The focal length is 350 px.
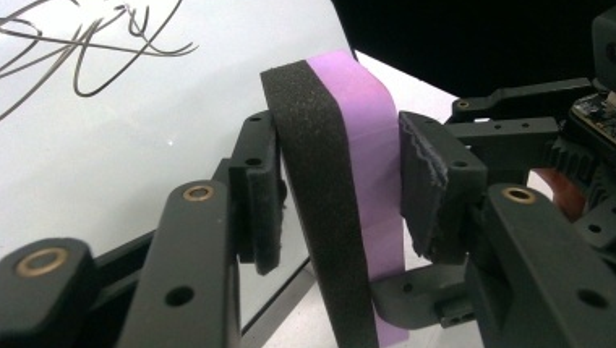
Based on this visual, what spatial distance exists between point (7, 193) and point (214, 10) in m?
0.13

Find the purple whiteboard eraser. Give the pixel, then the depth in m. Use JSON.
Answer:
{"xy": [354, 198], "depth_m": 0.099}

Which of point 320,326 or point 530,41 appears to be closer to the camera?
point 320,326

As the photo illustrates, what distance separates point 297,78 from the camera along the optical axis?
113 mm

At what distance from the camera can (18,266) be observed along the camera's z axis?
0.06 metres

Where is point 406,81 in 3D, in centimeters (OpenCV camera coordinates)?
(12.6, -11.9, 45.0)

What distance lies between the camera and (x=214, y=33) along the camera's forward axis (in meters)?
0.19

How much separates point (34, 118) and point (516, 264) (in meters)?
0.16

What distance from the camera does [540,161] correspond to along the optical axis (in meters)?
0.14

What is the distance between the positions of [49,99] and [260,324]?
6.35 inches

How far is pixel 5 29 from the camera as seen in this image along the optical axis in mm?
130

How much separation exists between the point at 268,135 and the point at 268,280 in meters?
0.12

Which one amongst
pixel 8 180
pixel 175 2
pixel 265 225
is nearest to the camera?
pixel 265 225

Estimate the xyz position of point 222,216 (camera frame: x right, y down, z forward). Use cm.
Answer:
(-1.7, 0.8, 6.9)

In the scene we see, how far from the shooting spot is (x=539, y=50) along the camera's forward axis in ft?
2.28

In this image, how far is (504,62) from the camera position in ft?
2.42

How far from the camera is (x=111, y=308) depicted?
64 mm

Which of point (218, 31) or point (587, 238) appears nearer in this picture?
point (587, 238)
